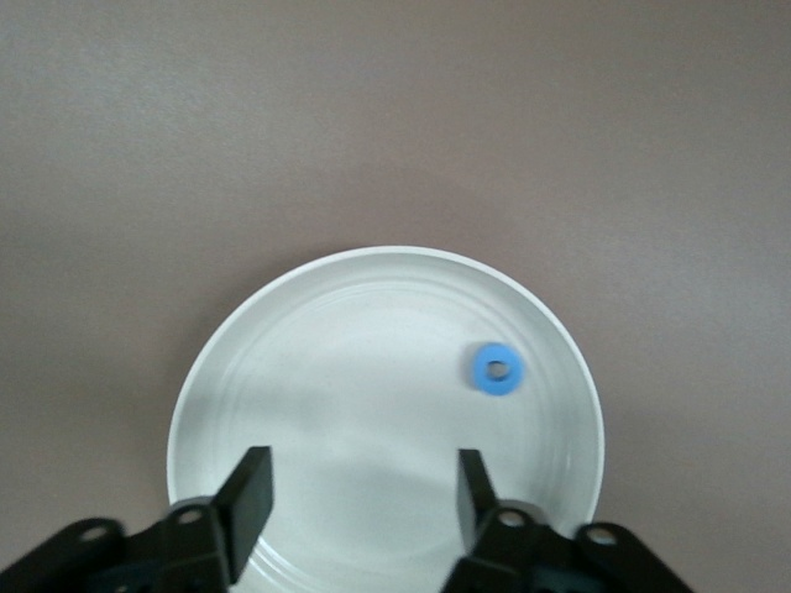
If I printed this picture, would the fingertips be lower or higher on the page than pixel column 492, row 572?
The fingertips are higher in the picture.
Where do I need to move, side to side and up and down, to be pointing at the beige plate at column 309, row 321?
29 millimeters to the left and 42 millimeters up to line up with the beige plate at column 309, row 321.
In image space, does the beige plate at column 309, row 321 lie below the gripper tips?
No.
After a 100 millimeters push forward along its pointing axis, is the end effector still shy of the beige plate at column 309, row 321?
no
